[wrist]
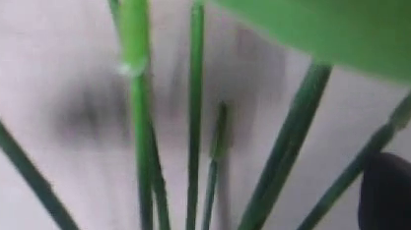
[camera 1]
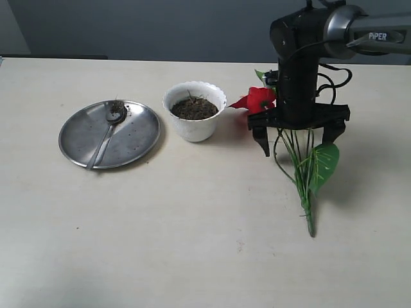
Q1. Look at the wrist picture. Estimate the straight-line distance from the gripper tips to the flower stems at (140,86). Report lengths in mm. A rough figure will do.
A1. Roughly 38 mm

